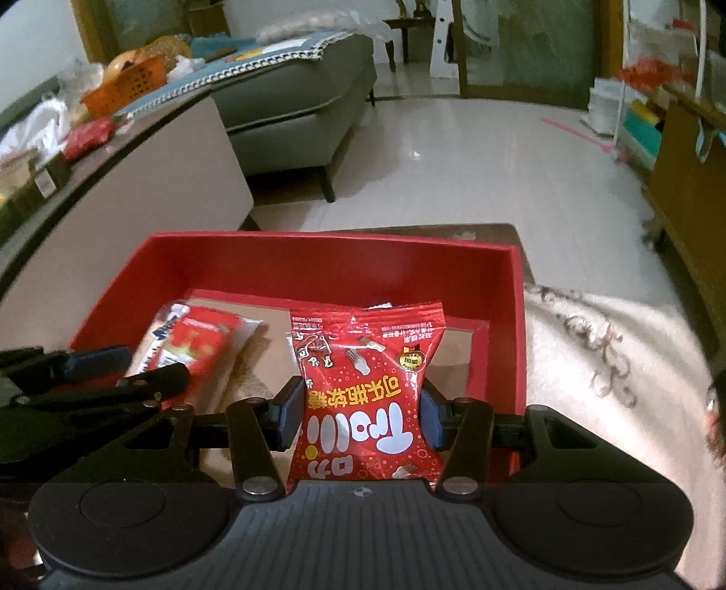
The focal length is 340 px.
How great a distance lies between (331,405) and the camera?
0.132m

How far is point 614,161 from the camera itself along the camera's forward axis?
2.779 ft

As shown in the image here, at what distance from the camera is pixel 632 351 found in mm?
188

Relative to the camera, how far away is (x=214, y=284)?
27.0cm

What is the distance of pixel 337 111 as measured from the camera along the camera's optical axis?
2.374ft

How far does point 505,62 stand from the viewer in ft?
3.910

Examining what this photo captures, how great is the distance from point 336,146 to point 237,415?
2.656 feet

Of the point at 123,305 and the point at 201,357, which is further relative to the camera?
the point at 123,305

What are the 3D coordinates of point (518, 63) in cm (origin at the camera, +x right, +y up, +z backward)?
(73.6, 115.1, -116.7)

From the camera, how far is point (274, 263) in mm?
230

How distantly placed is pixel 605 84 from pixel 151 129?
1501mm

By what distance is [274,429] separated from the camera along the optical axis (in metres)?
0.096

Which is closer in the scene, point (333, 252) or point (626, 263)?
point (333, 252)

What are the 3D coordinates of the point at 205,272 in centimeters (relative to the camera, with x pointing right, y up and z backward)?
(-13.0, 2.9, -25.9)

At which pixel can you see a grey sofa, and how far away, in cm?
(295,95), 59.8 cm

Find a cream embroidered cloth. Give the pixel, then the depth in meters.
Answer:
(602, 344), 0.199 meters

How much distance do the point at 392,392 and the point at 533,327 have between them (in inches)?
5.60

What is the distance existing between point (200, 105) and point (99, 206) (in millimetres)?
281

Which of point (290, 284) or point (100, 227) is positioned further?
point (100, 227)
